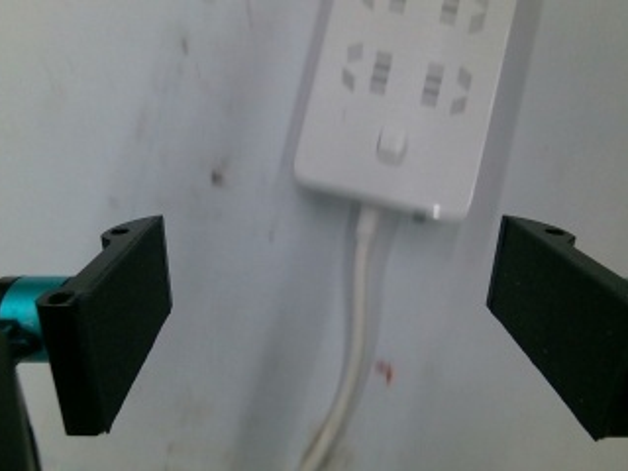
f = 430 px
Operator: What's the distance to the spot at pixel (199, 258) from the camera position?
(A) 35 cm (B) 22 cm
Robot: (B)
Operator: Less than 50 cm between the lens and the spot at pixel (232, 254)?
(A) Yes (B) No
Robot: (A)
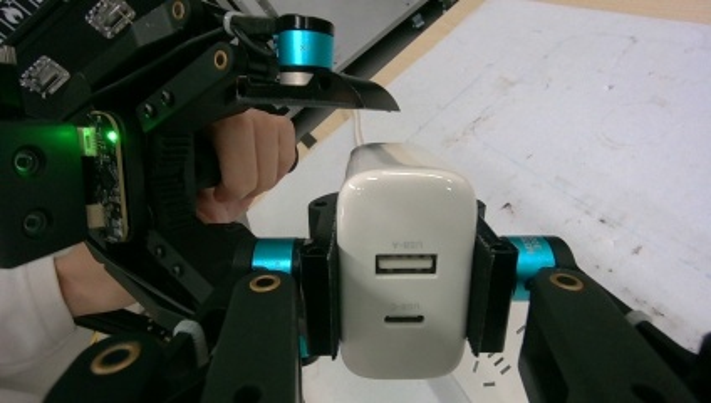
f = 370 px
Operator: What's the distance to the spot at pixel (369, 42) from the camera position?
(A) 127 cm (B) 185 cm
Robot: (B)
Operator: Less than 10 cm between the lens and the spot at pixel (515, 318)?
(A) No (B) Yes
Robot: (A)
